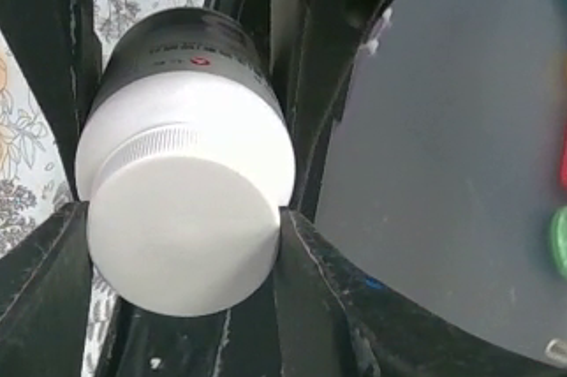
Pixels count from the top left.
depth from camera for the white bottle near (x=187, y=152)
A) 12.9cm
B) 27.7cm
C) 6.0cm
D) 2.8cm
A
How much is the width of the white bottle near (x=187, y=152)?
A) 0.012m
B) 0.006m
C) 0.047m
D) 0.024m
C
